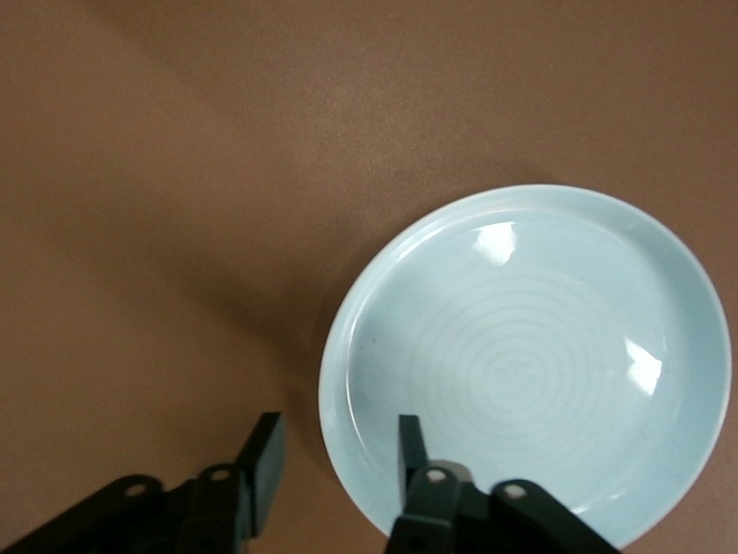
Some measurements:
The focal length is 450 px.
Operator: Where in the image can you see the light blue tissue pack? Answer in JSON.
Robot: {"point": null}
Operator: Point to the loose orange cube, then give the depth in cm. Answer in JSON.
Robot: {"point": null, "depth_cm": null}
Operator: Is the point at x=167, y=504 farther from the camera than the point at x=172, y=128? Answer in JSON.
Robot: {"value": false}
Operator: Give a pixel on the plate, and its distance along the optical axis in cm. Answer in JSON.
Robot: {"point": [531, 359], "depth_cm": 21.2}
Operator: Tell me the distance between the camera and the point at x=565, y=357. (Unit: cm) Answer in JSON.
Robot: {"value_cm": 21.3}
